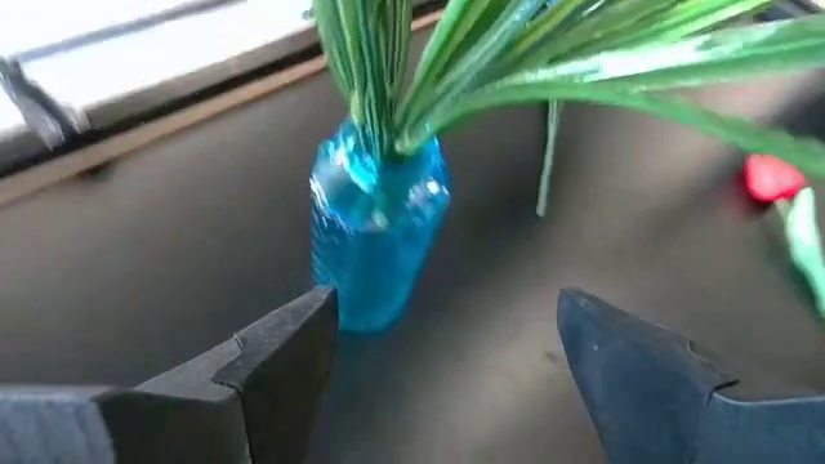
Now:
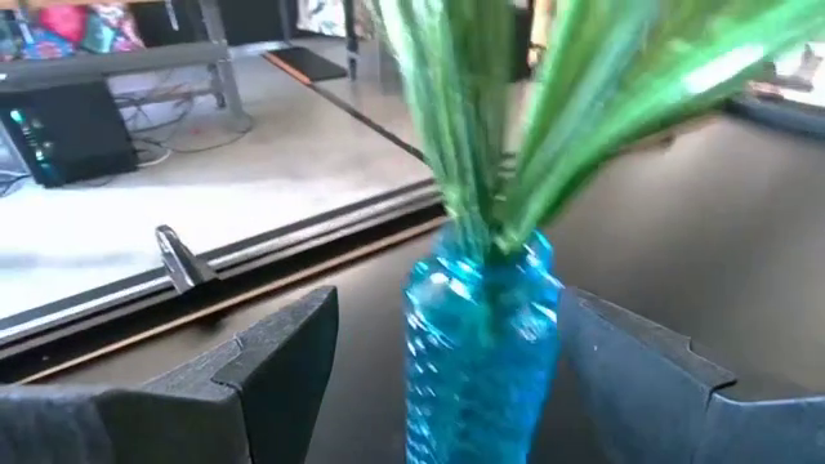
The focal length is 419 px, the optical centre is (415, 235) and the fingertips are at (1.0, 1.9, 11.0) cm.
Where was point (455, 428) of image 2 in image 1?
[353, 286]
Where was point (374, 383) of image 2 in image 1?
[281, 232]
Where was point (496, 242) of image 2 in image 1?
[394, 145]
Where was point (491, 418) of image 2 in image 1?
[382, 276]
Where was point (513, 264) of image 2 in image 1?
[408, 162]
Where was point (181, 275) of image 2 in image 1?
[44, 123]
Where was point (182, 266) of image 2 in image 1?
[43, 110]
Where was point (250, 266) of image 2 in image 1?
[129, 110]
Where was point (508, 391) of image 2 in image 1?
[396, 257]
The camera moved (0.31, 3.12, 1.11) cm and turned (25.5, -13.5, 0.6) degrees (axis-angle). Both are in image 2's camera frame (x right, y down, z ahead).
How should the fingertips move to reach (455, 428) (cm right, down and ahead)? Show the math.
Match in image 1: (353, 286)
Lens distortion: small
Without the rotation = (353, 286) rotated by (-25.5, 13.5, -0.6) degrees = (454, 501)
Parallax in y = 501 - 428 = 73 px
Pixels from centre = 501 - 235 = 266 px
Depth = (focal length * move down - pixels from centre * move ahead) / parallax = (419 * 3.12 - 266 * 1.11) / 73 = (1307.28 - 295.26) / 73 = 1012.02 / 73 = 13.9 cm
Right of the camera = (x - centre x) * depth / focal length = (455 - 415) * 13.9 / 419 = 1.3 cm
Down from the camera = (y - centre y) * depth / focal length = (428 - 235) * 13.9 / 419 = 6.4 cm
Offset = (right, down, depth) - fingertips = (1.3, 6.4, 13.9) - (1.0, 1.9, 11.0) = (0.3, 4.5, 2.9) cm
Between the fingers? no
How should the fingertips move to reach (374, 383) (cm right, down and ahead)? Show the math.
Match in image 1: (281, 232)
Lens distortion: small
Without the rotation = (281, 232) rotated by (-25.5, 13.5, -0.6) degrees = (379, 428)
Parallax in y = 428 - 383 = 45 px
Pixels from centre = 428 - 235 = 193 px
Depth = (focal length * move down - pixels from centre * move ahead) / parallax = (419 * 3.12 - 193 * 1.11) / 45 = (1307.28 - 214.23) / 45 = 1093.05 / 45 = 24.3 cm
Right of the camera = (x - centre x) * depth / focal length = (374 - 415) * 24.3 / 419 = -2.4 cm
Down from the camera = (y - centre y) * depth / focal length = (383 - 235) * 24.3 / 419 = 8.6 cm
Offset = (right, down, depth) - fingertips = (-2.4, 8.6, 24.3) - (1.0, 1.9, 11.0) = (-3.4, 6.7, 13.3) cm
Between the fingers? no
